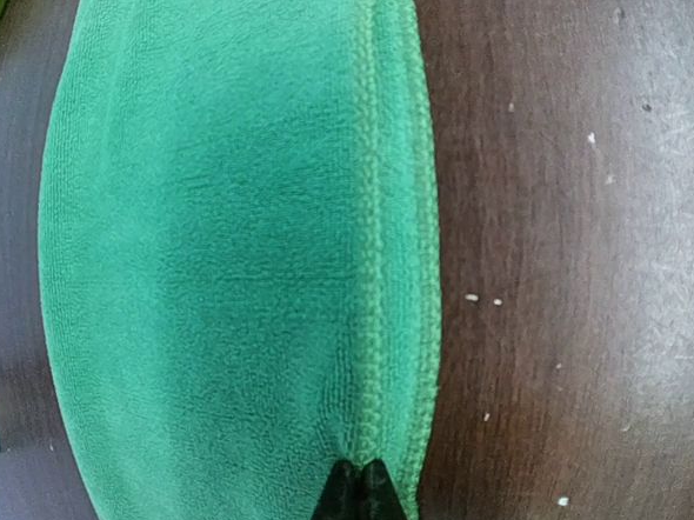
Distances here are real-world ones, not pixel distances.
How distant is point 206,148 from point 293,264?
0.146 ft

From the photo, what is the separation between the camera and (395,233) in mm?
89

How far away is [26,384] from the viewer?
0.175 metres

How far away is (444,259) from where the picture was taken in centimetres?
8.7

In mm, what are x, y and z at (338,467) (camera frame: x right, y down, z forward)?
(-2, 48, 83)

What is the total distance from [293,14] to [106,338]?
0.419 feet

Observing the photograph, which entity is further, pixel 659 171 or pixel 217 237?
pixel 217 237

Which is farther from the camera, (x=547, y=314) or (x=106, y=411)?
(x=106, y=411)

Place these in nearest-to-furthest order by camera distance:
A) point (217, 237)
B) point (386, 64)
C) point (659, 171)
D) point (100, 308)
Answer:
point (659, 171) → point (386, 64) → point (217, 237) → point (100, 308)

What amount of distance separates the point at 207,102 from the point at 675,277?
0.132 metres

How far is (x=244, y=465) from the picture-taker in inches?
4.29

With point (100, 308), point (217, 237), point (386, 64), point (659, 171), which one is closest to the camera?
point (659, 171)

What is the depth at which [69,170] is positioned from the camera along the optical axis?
0.133 metres

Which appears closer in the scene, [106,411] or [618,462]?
[618,462]

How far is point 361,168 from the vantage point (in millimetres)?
91

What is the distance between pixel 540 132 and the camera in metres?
0.077

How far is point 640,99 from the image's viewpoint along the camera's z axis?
68 mm

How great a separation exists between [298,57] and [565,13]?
69 mm

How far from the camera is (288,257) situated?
0.101 meters

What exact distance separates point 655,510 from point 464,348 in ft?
0.234

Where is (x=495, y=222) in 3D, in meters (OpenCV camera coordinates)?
(0.032, -0.008, 0.082)

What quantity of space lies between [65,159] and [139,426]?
11.3 centimetres

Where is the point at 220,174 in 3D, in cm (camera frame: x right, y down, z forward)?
(-3.6, -2.4, 10.7)
